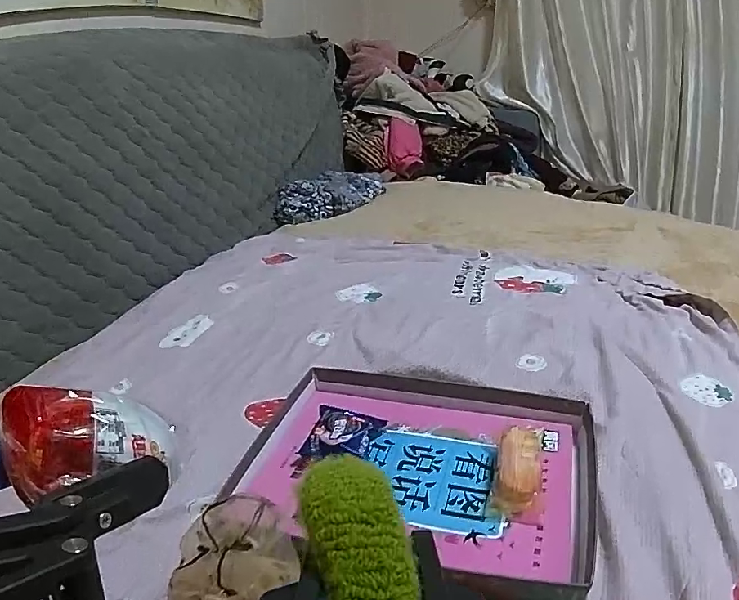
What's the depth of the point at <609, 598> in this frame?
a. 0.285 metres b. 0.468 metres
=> a.
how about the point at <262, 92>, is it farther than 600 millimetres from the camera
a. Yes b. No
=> a.
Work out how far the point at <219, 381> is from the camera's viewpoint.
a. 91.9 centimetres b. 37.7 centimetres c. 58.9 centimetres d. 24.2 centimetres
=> c.
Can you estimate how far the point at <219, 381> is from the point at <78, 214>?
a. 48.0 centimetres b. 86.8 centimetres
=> a.
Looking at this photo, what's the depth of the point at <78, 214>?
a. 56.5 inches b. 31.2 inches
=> b.
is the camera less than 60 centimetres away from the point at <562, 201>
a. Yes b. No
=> b.
